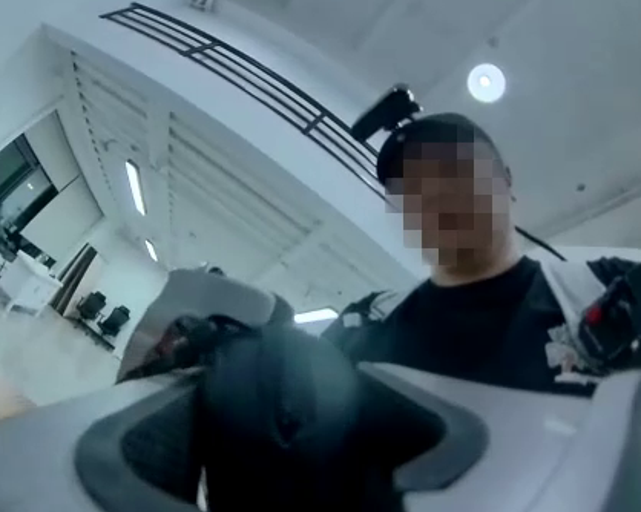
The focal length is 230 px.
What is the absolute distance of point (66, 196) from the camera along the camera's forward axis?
7.882 ft

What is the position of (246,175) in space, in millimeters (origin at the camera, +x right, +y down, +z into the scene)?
(-623, -698, 1854)

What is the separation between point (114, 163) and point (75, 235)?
2.12 metres

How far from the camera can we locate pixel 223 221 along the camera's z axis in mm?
2502

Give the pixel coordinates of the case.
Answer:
[293,480]

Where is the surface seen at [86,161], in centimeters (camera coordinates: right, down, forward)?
(-365.8, -155.8, 242.4)

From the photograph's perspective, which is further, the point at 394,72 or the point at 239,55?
the point at 394,72

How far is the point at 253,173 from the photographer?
181.9 centimetres

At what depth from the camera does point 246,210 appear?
2208 millimetres

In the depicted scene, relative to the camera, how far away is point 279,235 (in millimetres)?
2316

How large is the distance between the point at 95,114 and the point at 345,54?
326.8cm

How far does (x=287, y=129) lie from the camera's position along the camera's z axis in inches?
65.28

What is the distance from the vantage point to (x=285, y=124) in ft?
5.46

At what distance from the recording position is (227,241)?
110.52 inches

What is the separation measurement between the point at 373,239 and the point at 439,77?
2.52 m

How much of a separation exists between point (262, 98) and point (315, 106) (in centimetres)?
52.1

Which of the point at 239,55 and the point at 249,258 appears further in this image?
the point at 249,258

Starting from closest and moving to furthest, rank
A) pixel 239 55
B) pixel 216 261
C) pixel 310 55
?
pixel 239 55
pixel 310 55
pixel 216 261
